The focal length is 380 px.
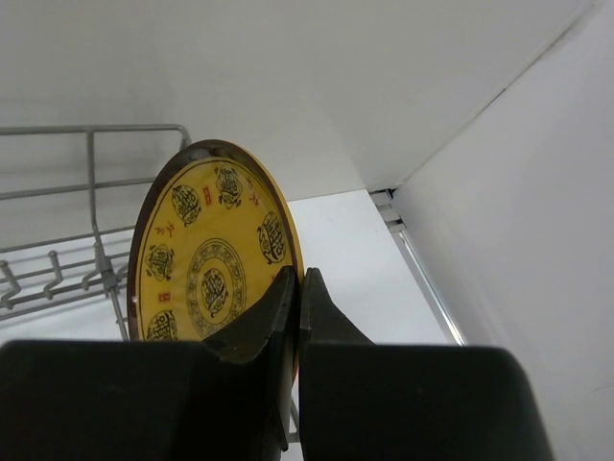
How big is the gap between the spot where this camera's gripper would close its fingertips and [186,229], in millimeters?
83

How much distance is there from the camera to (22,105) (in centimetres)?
21.3

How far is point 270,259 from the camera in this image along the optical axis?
163 mm

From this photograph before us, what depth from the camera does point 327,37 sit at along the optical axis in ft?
0.872

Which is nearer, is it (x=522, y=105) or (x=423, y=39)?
(x=423, y=39)

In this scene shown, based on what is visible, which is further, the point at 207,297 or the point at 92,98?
the point at 92,98

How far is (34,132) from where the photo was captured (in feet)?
0.748

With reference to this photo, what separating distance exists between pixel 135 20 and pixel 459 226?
18.66 inches

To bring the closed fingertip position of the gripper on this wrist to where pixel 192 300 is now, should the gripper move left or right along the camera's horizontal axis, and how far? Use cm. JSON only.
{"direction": "left", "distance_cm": 5.9}

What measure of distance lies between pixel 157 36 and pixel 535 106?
0.413 meters

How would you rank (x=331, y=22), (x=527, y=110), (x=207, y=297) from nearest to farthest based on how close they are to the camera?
1. (x=207, y=297)
2. (x=331, y=22)
3. (x=527, y=110)

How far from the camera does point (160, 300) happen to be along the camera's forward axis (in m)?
0.211

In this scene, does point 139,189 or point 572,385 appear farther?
point 572,385

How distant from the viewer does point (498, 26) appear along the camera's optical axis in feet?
1.115

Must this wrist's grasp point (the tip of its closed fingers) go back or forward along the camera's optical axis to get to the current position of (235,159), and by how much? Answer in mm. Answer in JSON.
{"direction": "forward", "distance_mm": 24}

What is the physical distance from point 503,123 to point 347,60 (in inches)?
10.64

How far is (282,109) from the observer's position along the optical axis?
318 mm

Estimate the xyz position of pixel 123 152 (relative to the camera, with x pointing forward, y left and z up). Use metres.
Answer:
(0.280, 0.144, 0.056)

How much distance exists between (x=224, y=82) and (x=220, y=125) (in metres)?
0.046

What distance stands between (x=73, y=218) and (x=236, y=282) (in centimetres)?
22.2

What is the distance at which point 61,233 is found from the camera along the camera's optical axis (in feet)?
1.061

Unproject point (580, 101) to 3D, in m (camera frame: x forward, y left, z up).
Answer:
(0.397, -0.283, 0.135)

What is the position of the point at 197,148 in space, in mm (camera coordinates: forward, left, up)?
(189, 60, 40)

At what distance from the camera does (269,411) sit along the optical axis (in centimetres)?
6.4

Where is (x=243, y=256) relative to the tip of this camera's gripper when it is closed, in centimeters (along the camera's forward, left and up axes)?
(2.6, 2.8, 0.6)

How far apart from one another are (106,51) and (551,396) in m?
0.583

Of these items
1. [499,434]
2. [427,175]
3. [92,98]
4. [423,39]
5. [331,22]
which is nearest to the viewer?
[499,434]
